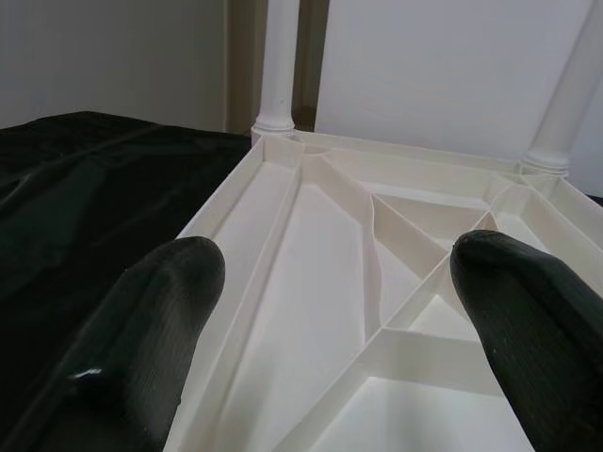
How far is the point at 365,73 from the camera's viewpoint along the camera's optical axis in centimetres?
44.8

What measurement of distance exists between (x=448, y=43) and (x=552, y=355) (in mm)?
428

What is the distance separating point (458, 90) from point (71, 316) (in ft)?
1.37

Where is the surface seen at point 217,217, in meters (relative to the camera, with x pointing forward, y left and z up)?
(0.266, 0.061, 0.004)

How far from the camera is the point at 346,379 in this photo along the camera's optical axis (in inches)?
6.42

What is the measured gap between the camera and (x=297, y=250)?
25.3cm

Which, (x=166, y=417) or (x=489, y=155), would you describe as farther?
(x=489, y=155)

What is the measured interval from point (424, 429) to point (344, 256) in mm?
122

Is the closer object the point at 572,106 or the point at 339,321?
the point at 339,321

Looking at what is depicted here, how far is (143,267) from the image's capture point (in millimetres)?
74

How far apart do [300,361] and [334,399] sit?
2.4 centimetres

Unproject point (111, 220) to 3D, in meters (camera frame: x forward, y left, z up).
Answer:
(0.279, 0.142, 0.002)

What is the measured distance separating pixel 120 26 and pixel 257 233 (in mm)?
799

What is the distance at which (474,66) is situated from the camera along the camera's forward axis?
16.20 inches

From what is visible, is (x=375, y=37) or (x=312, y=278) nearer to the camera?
(x=312, y=278)

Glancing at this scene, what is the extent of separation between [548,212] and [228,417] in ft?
1.08

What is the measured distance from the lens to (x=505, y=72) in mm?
404

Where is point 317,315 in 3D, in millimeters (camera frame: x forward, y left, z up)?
(203, -6, -49)

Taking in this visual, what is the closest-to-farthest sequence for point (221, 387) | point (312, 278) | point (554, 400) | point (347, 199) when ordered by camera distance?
point (554, 400) < point (221, 387) < point (312, 278) < point (347, 199)

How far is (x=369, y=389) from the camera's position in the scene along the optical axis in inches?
6.59

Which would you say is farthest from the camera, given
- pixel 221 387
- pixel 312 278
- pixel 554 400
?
pixel 312 278

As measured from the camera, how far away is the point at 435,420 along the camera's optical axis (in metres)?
0.16

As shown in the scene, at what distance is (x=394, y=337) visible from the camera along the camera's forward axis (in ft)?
0.58
